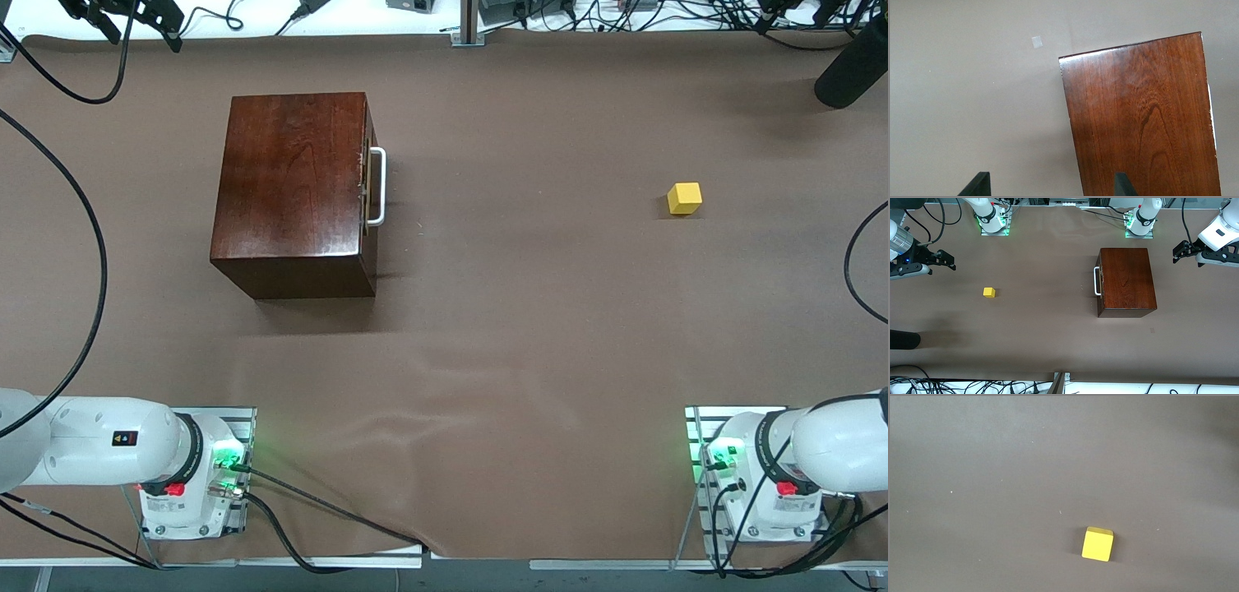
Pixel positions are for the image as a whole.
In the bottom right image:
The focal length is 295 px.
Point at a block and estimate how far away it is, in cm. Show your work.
Pixel: (1098, 543)
Endpoints: (1083, 541), (1112, 546)
Size in the image = √((1112 - 1083)² + (546 - 541)²) = 29 px
Actual size ≈ 5.3 cm
Depth = focal length × actual size / size in the image = 295 × 5.3 / 29 = 53.9 cm
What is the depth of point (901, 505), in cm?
59.3
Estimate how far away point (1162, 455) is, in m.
0.553
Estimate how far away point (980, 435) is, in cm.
56.6
